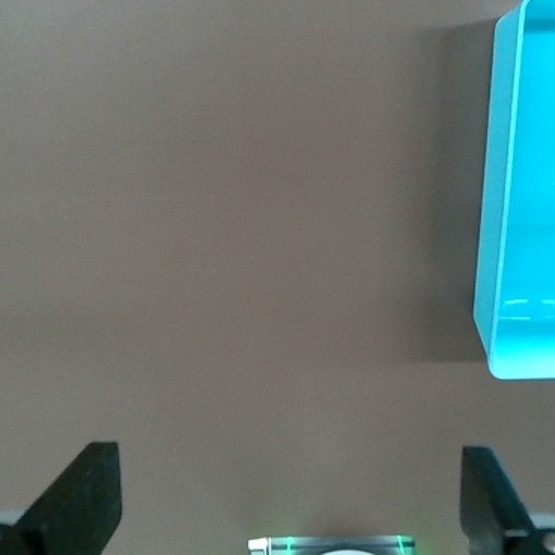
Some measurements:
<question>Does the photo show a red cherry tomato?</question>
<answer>Nope</answer>
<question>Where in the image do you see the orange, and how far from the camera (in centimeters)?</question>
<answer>No orange in view</answer>
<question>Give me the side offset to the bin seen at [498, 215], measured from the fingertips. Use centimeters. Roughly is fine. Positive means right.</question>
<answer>15</answer>
